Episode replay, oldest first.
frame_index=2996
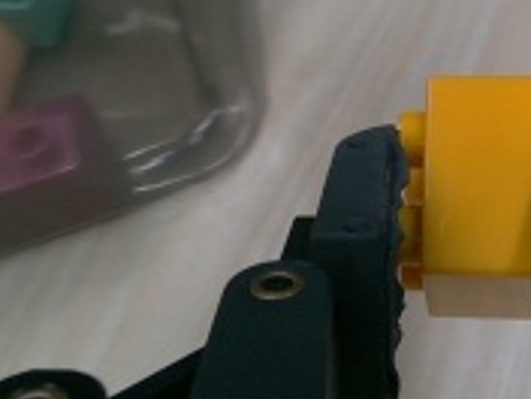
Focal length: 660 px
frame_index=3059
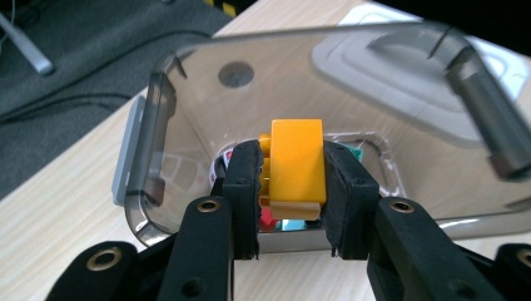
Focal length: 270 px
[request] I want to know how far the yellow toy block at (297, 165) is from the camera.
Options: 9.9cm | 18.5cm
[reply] 9.9cm
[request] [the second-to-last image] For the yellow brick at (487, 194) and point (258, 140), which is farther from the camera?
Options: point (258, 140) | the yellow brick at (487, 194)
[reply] point (258, 140)
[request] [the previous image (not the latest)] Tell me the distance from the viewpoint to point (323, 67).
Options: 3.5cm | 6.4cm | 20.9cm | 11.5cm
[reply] 20.9cm
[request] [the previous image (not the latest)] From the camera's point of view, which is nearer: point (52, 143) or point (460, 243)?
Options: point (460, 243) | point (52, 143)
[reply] point (460, 243)
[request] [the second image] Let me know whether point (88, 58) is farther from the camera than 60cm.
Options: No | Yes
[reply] Yes
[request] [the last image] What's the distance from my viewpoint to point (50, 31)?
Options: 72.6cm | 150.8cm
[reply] 150.8cm
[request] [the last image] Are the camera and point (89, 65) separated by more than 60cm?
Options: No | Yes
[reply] Yes
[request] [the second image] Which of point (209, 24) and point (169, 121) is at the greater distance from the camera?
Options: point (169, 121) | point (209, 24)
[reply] point (209, 24)
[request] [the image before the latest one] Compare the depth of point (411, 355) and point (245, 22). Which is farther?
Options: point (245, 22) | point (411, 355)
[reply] point (245, 22)
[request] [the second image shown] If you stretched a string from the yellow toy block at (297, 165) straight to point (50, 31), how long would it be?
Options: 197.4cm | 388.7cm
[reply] 197.4cm
